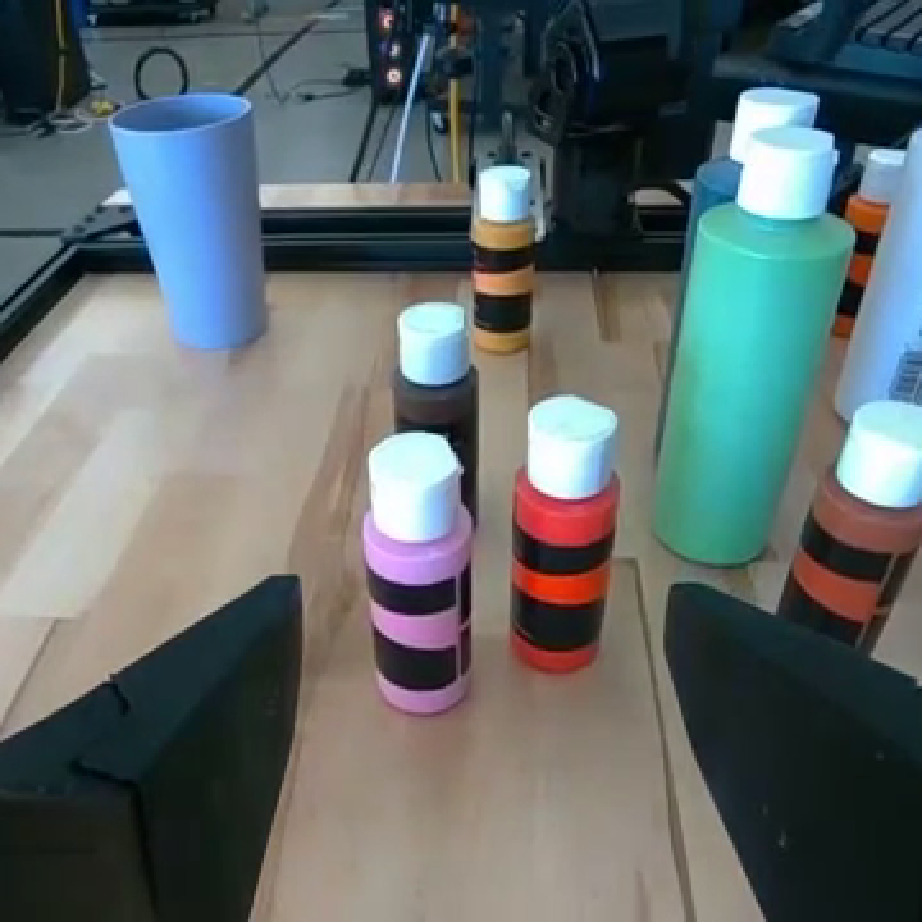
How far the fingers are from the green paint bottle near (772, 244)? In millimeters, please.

I'd put it at 201 millimeters.

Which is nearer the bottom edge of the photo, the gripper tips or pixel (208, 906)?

Pixel (208, 906) is nearer the bottom of the photo than the gripper tips.

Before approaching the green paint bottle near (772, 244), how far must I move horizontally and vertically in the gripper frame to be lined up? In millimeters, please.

Shift 102 millimeters right and 33 millimeters up.

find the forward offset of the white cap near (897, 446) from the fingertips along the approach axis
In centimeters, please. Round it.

Around 13 centimeters to go.

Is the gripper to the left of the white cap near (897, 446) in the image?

yes

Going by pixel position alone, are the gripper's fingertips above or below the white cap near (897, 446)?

The gripper's fingertips appear below the white cap near (897, 446) in the photo.

